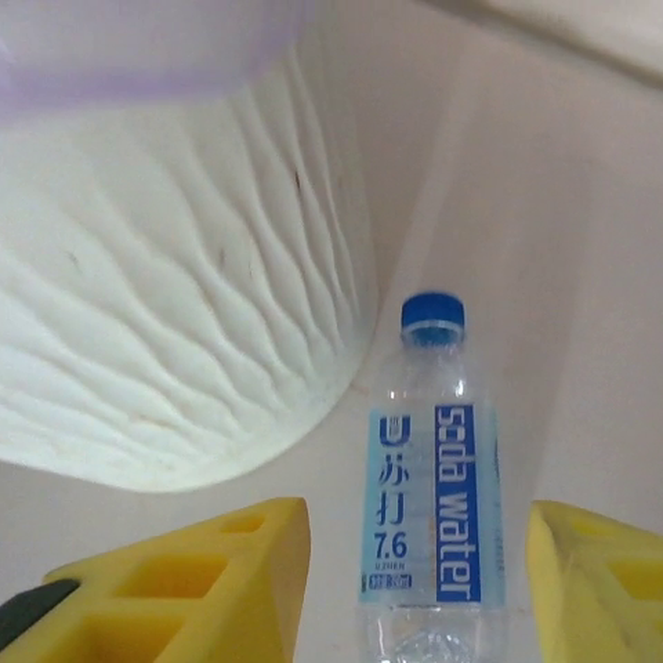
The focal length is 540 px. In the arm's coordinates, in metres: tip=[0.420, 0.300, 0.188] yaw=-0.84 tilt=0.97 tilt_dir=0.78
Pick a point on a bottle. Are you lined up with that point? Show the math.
Bottle: pixel (434, 586)
Spot straight below the gripper: (441, 578)
Gap right in the picture ≈ -0.003 m
Gap up in the picture ≈ -0.002 m
Picture right, in the arm's axes = (cos(yaw), sin(yaw)) = (cos(-0.84), sin(-0.84)) = (0.667, -0.745)
Picture up, in the arm's axes = (-sin(yaw), cos(yaw)) = (0.745, 0.667)
Move = gap right × picture right + gap up × picture up = -0.003 × (0.667, -0.745) + (-0.002) × (0.745, 0.667) = (-0.003, 0.001) m
Goal = tip + move = (0.420, 0.300) + (-0.003, 0.001) = (0.417, 0.301) m
Length of the move = √((-0.003)² + 0.001²) = 0.003 m
Lined up (within 0.02 m)? 0.003 < 0.02, so yes
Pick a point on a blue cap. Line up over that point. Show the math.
Blue cap: pixel (434, 321)
Spot straight below the gripper: (441, 578)
Gap right in the picture ≈ -0.002 m
Gap up in the picture ≈ 0.115 m
Picture right, in the arm's axes = (cos(yaw), sin(yaw)) = (cos(-0.84), sin(-0.84)) = (0.667, -0.745)
Picture up, in the arm's axes = (-sin(yaw), cos(yaw)) = (0.745, 0.667)
Move = gap right × picture right + gap up × picture up = -0.002 × (0.667, -0.745) + 0.115 × (0.745, 0.667) = (0.084, 0.078) m
Goal = tip + move = (0.420, 0.300) + (0.084, 0.078) = (0.504, 0.378) m
Length of the move = √(0.084² + 0.078²) = 0.115 m
Lined up to begin with (within 0.02 m)? 0.115 ≥ 0.02, so no
